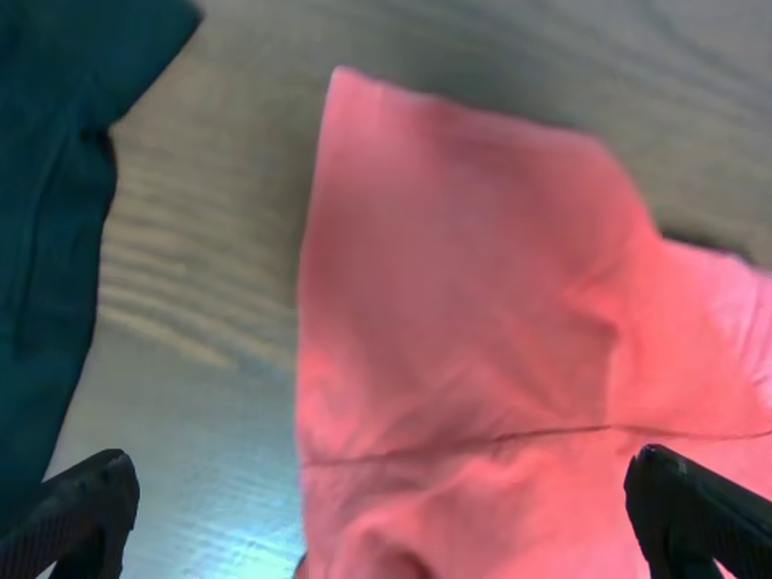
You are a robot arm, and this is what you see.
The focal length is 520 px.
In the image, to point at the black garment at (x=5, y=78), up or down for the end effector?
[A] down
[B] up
[B] up
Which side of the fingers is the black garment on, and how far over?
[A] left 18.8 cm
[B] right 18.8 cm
[A] left 18.8 cm
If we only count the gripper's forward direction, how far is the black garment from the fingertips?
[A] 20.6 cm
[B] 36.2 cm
[A] 20.6 cm
